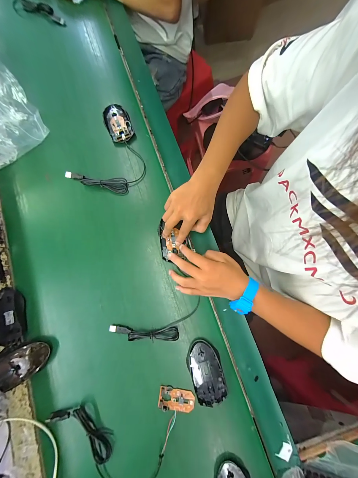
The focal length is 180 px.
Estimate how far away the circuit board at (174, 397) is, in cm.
34.1
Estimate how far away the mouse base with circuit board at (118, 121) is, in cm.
45.2
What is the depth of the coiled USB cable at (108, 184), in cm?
43.0
